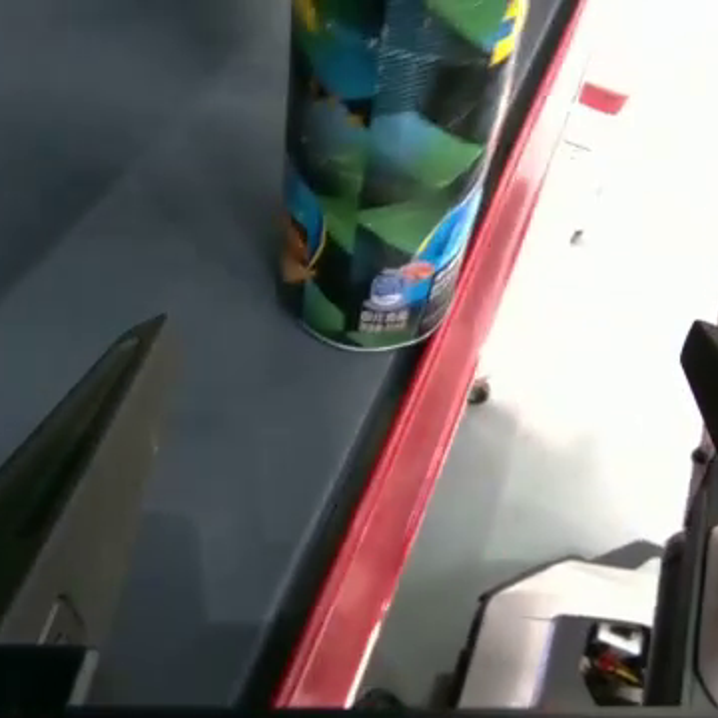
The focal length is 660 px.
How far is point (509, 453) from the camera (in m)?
1.25
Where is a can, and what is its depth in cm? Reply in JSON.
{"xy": [397, 60], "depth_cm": 14.3}
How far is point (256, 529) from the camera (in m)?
0.19
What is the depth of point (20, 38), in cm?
30.3
